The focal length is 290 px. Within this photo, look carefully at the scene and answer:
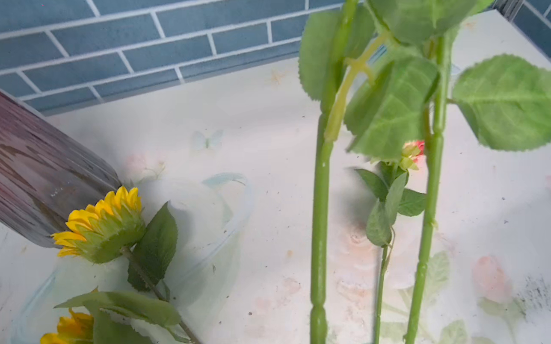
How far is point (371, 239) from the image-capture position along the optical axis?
29.8 cm

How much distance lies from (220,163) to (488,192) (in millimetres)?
349

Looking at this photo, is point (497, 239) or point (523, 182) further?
point (523, 182)

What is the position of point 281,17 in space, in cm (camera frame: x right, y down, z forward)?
(1.2, -22.0, 45.7)

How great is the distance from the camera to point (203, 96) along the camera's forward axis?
45.0 centimetres

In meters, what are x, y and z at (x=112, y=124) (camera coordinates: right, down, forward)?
(-0.219, -0.060, 0.437)

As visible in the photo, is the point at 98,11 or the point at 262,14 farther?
the point at 262,14

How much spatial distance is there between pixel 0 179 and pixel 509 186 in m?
0.530

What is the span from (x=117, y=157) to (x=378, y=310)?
365mm

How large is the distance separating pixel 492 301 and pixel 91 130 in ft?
1.759

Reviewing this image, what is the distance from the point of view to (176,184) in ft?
1.240

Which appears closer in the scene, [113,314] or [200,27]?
[113,314]

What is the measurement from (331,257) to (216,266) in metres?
0.127

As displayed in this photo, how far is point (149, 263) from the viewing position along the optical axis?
12.40 inches

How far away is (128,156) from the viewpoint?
1.332 ft

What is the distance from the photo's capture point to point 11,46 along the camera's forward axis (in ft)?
1.273

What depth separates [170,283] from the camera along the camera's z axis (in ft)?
1.043

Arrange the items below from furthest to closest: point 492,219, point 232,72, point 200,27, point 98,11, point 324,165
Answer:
1. point 232,72
2. point 200,27
3. point 98,11
4. point 492,219
5. point 324,165

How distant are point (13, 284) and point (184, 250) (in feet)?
0.568

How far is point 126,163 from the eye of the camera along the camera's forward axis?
1.314 ft

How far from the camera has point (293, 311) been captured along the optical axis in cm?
29.1

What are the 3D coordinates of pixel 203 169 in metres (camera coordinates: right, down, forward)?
(-0.089, -0.001, 0.387)

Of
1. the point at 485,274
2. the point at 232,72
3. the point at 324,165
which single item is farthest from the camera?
the point at 232,72
